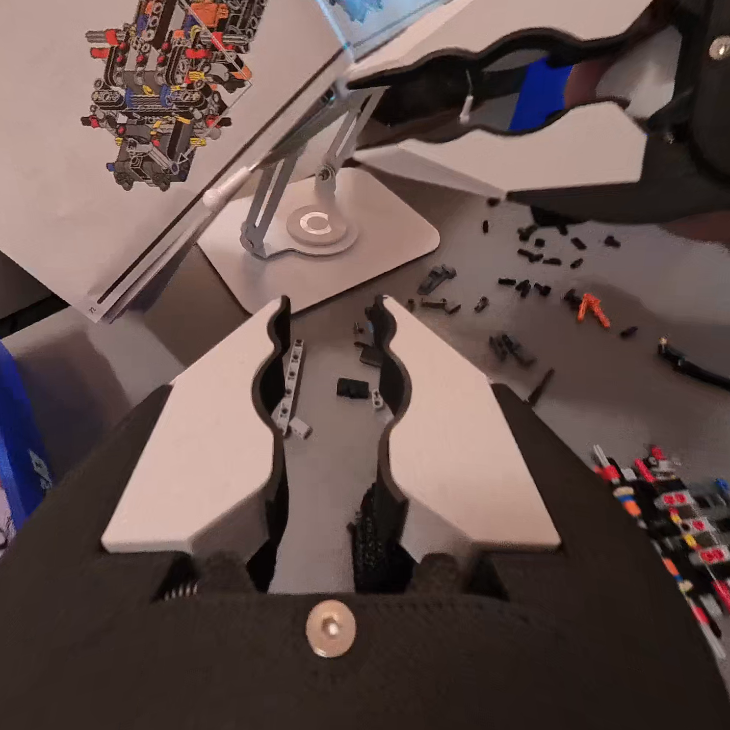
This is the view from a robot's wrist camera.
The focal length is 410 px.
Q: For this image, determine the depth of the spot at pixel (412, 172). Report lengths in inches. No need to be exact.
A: 6 in
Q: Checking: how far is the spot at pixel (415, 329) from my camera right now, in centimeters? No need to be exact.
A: 11 cm
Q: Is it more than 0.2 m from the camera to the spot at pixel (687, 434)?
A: Yes
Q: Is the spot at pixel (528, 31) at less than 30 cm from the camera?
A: Yes
